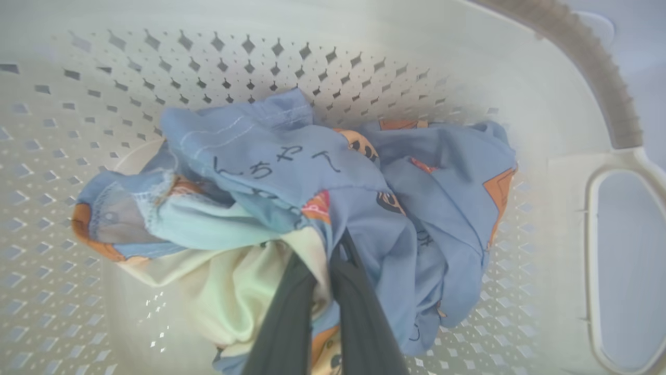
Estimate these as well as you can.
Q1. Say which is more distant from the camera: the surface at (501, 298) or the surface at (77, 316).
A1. the surface at (501, 298)

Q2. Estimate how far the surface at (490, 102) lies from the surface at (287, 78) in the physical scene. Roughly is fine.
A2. 117 millimetres

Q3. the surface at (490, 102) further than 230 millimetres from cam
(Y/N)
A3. N

